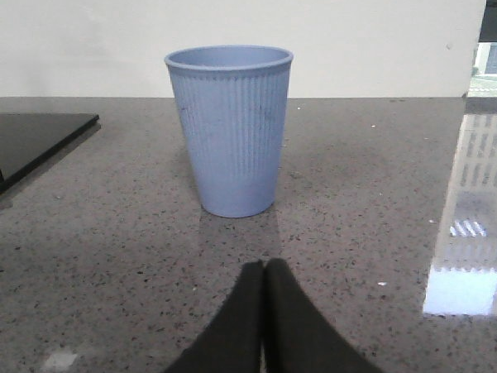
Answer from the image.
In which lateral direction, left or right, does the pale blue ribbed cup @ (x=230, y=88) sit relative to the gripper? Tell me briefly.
Easy: left.
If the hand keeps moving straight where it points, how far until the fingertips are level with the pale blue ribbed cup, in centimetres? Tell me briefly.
Something like 14 centimeters.
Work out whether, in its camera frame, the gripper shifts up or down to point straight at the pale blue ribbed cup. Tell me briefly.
Go up.
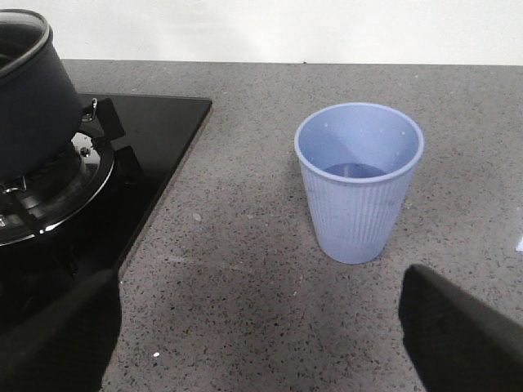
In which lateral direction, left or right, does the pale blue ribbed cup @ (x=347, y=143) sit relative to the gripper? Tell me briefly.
Easy: right.
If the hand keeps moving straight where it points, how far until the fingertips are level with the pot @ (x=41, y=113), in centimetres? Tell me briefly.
Something like 23 centimeters.
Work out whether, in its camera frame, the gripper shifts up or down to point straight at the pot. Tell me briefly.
Go up.
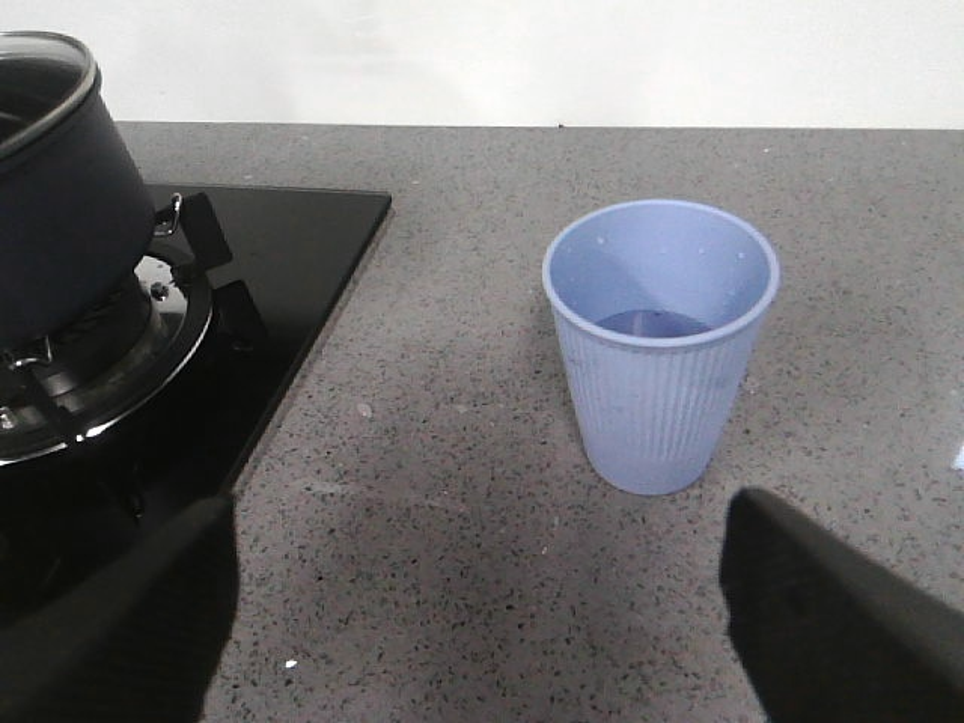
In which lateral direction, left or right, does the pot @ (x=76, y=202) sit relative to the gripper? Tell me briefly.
Easy: left.
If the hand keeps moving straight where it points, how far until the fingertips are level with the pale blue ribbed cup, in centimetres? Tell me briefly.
Something like 14 centimeters.
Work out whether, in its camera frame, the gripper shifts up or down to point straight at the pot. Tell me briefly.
Go up.
